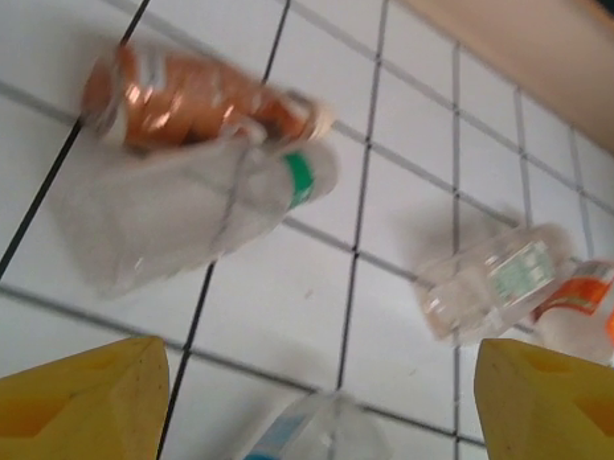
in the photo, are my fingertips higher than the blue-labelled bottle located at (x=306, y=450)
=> yes
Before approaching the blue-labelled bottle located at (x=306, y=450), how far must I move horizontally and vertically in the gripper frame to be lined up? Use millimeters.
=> left 6 mm, down 173 mm
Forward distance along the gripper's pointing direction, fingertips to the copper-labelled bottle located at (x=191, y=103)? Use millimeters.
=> 196 mm
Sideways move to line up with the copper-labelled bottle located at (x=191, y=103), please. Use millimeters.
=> left 68 mm
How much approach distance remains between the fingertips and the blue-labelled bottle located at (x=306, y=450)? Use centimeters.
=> 10.6 cm
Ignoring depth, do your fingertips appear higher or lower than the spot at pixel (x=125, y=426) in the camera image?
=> higher
